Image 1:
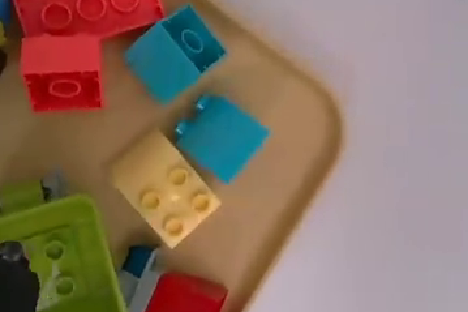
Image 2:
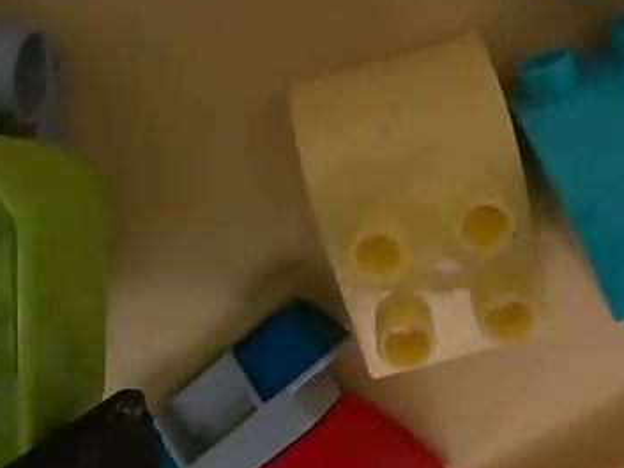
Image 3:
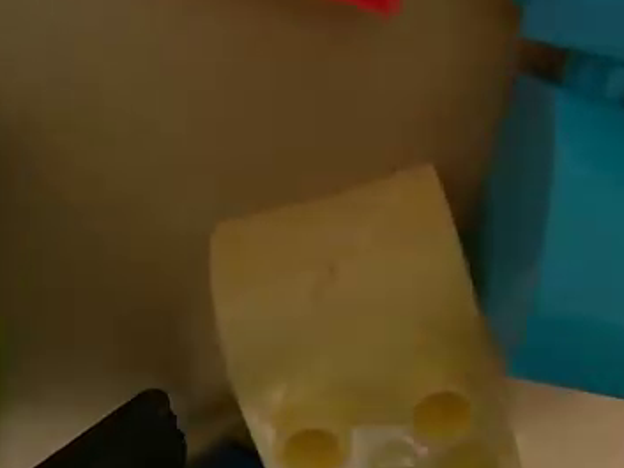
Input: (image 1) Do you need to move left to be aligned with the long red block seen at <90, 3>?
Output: Yes
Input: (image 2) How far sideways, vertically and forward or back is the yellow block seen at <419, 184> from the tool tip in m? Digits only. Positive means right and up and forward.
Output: 0.002, 0.027, 0.023
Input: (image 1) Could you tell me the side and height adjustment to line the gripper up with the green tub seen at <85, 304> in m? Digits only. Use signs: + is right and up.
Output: -0.079, -0.103
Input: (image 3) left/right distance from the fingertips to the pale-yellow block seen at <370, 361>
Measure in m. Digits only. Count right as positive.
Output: -0.004
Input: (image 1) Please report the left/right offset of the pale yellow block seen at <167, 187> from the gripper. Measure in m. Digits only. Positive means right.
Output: -0.049
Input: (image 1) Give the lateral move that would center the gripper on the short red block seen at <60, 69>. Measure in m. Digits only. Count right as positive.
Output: -0.089
